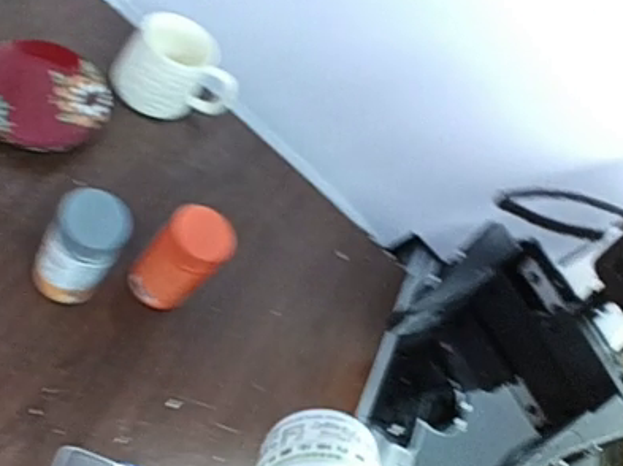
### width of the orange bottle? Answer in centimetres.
5

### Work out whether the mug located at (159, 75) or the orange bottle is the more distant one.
mug

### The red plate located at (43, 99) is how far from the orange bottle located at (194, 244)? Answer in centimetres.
26

